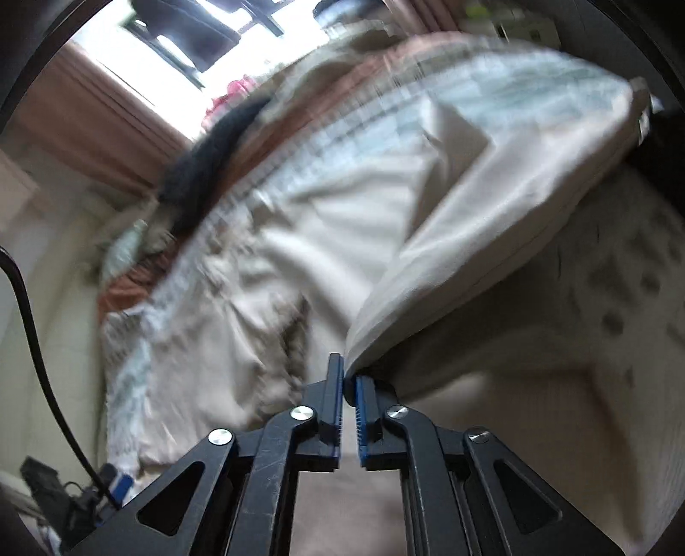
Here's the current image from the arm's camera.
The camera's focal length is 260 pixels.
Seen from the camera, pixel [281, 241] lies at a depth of 31.5 cm.
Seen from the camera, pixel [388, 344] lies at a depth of 10.6 cm.
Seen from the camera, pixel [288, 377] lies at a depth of 19.1 cm.
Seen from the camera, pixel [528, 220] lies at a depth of 8.3 cm.
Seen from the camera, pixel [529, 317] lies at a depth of 12.1 cm.
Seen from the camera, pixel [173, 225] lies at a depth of 65.0 cm.
